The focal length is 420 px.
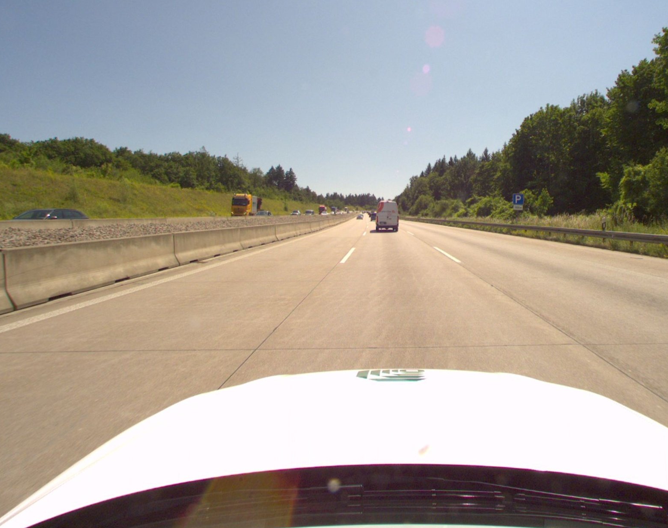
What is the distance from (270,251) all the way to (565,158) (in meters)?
57.9

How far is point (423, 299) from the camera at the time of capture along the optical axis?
24.5 feet

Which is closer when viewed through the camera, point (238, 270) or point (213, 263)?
point (238, 270)

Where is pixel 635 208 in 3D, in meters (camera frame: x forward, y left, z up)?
(25.22, -20.08, 3.55)

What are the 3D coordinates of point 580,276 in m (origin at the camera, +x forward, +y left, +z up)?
(9.33, -5.85, -0.32)

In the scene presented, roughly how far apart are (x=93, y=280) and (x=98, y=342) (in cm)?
476

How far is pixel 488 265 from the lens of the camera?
11.8 m

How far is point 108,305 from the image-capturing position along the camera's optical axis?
7946 mm

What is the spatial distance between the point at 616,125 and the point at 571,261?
1675 inches

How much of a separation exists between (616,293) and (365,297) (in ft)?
15.3

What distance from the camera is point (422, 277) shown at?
9925mm

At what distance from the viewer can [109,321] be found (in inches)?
267

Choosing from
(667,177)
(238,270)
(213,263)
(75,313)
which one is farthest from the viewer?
(667,177)

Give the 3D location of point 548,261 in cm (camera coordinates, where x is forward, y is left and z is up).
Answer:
(1231, -670, 5)

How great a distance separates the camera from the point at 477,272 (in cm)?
1050

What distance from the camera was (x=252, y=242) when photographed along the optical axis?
2120 cm

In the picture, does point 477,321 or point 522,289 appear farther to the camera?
point 522,289

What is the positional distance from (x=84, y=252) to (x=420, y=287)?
285 inches

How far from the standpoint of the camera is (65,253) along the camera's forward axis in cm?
918

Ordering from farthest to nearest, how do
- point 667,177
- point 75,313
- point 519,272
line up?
1. point 667,177
2. point 519,272
3. point 75,313

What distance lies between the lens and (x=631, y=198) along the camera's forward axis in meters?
25.6

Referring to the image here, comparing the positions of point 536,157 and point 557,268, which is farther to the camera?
point 536,157

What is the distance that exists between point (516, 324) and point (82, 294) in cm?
831
